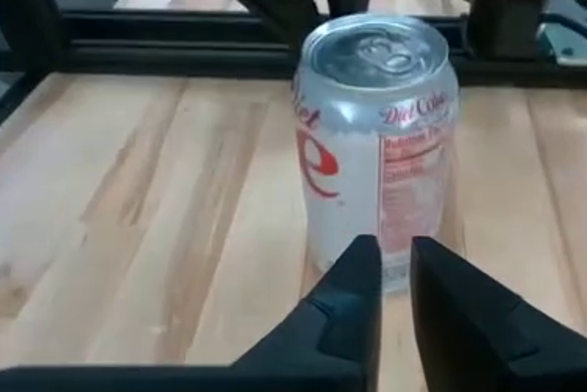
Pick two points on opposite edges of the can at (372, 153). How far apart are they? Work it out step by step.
True span: about 5.9 cm
Opposite edges: (298, 153), (451, 153)
Apparent span = 451 - 298 = 153 px
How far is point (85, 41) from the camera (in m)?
0.416
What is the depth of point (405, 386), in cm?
21.9
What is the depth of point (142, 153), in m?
0.333
